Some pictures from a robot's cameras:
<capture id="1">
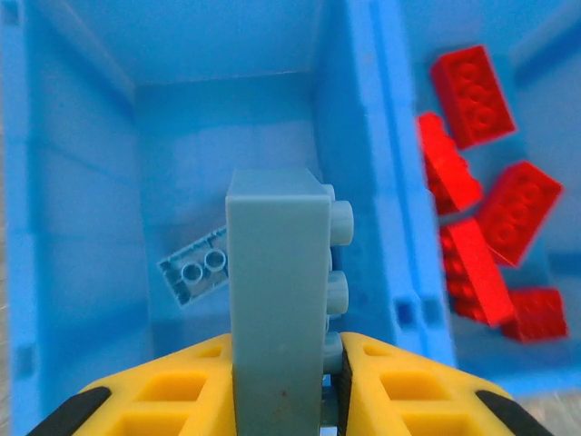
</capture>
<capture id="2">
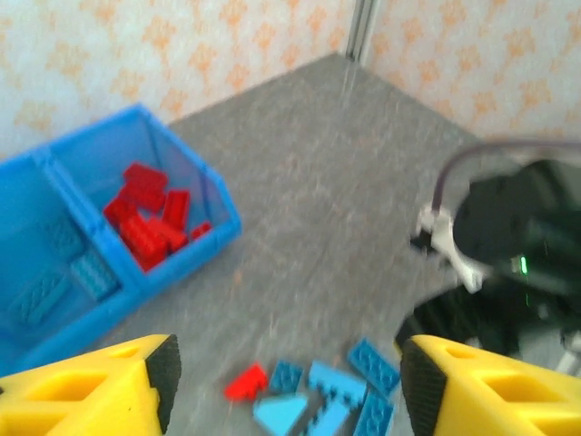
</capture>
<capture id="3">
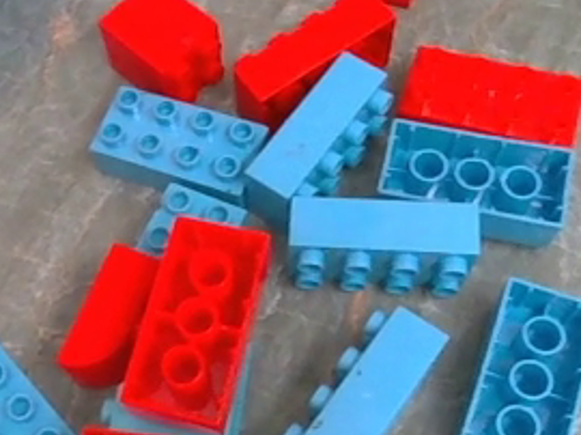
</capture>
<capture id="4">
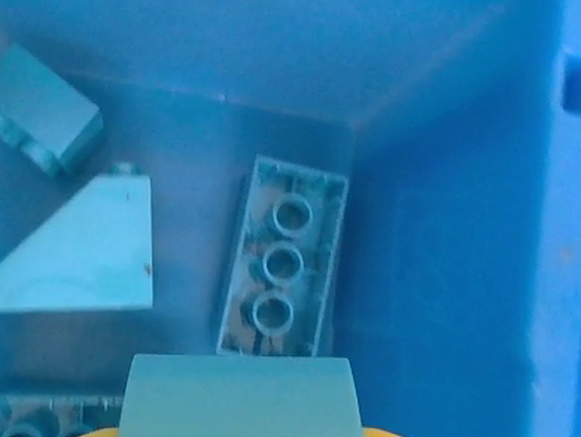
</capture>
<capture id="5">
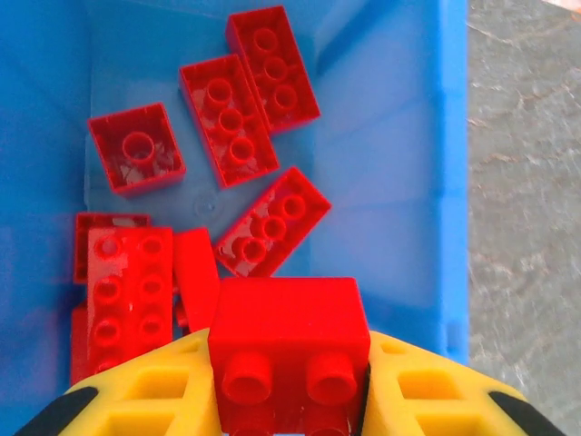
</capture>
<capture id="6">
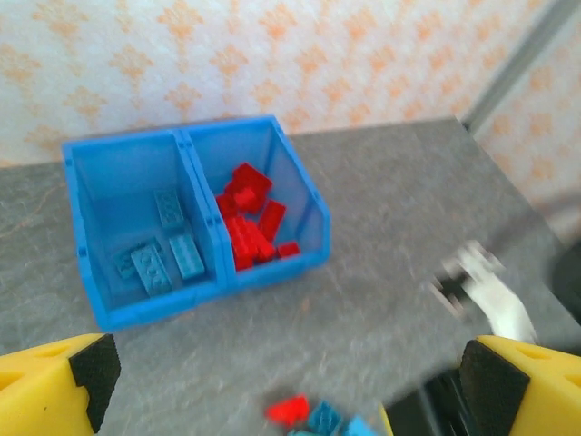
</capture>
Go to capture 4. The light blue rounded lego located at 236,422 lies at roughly 7.4cm from the camera.
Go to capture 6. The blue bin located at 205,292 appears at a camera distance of 44.3cm.
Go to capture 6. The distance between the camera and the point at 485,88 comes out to 83.1cm.
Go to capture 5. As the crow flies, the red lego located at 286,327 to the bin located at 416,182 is 8.5cm.
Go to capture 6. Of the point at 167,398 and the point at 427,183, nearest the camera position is the point at 167,398.
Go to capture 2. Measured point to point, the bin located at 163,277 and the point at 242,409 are 17.7cm apart.
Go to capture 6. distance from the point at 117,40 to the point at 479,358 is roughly 54.9cm
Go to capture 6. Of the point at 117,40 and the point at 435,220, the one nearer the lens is the point at 117,40.
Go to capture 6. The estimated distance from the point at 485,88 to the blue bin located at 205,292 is 79.4cm.
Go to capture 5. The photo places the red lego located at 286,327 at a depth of 6.8cm.
